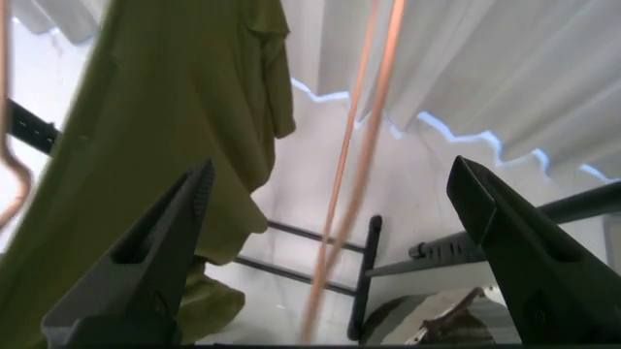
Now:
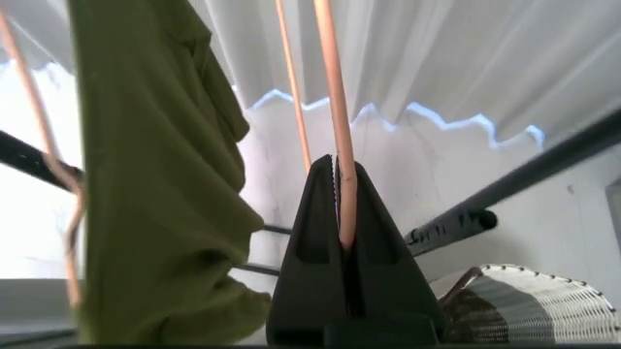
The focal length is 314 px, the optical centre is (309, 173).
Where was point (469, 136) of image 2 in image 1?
[475, 151]
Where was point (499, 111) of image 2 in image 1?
[507, 131]
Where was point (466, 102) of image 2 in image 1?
[477, 117]
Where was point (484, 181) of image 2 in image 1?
hidden
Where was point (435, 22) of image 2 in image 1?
[460, 33]
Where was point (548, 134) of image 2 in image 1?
[553, 160]
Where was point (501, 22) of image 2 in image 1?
[527, 41]
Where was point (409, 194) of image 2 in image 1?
[411, 203]
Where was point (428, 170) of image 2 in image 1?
[431, 181]
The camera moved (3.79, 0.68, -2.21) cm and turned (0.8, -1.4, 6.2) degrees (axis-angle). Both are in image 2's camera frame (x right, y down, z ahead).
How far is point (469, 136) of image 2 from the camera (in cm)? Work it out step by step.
In image 1: (475, 151)
Lens distortion: small
Corrected for the turn = (475, 151) rotated by (-0.8, 1.4, -6.2) degrees = (482, 137)
Disparity in x = 482 - 469 = 13 px
Pixels from centre = 482 - 309 = 173 px
Depth = (focal length · move right - pixels from centre · move ahead) / disparity = (314 · 3.79 - 173 · (-2.21)) / 13 = (1190.06 - (-382.33)) / 13 = 1572.39 / 13 = 121.0 cm
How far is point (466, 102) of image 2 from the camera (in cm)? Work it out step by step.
In image 1: (477, 117)
Lens distortion: small
Corrected for the turn = (477, 117) rotated by (-0.8, 1.4, -6.2) degrees = (480, 102)
Disparity in x = 480 - 466 = 14 px
Pixels from centre = 480 - 309 = 171 px
Depth = (focal length · move right - pixels from centre · move ahead) / disparity = (314 · 3.79 - 171 · (-2.21)) / 14 = (1190.06 - (-377.91)) / 14 = 1567.97 / 14 = 112.0 cm
